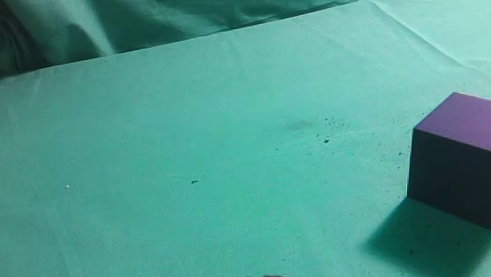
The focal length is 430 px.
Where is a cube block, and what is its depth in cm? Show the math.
Location: (469, 157)
Edge pixels: (456, 215), (483, 99)
Size in the image = √((483 − 456)² + (215 − 99)²) = 119 px
Real size ≈ 8.0 cm
Distance from the camera = focal length × real size / size in the image = 430 × 8.0 / 119 = 28.9 cm
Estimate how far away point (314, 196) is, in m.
0.34
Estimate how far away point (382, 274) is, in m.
0.28
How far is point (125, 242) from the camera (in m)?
0.34
